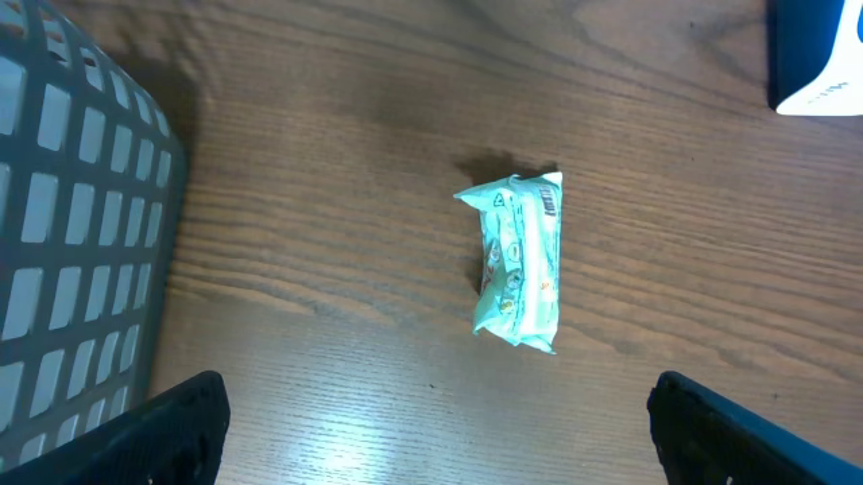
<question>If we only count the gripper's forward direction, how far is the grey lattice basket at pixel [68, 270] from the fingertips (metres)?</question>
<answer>0.089 m</answer>
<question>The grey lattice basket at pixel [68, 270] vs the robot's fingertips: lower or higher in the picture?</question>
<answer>higher</answer>
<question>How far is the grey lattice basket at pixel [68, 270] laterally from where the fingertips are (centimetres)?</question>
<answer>left: 15.5 cm</answer>
